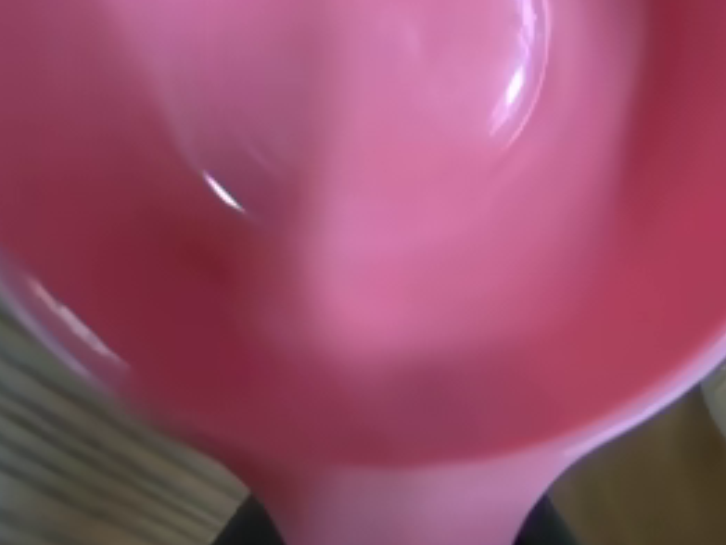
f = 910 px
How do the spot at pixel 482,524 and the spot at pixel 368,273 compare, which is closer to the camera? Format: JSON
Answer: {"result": "spot at pixel 482,524"}
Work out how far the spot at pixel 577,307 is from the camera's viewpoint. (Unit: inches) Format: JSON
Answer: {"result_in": 3.6}
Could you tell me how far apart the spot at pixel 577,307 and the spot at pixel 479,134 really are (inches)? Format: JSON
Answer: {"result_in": 0.8}
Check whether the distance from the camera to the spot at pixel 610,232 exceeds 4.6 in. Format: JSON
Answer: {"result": false}
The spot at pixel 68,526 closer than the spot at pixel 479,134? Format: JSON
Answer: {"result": false}
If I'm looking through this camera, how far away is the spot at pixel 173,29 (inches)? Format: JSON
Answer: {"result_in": 3.6}
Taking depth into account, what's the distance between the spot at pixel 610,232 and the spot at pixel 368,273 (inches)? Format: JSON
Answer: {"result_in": 1.0}
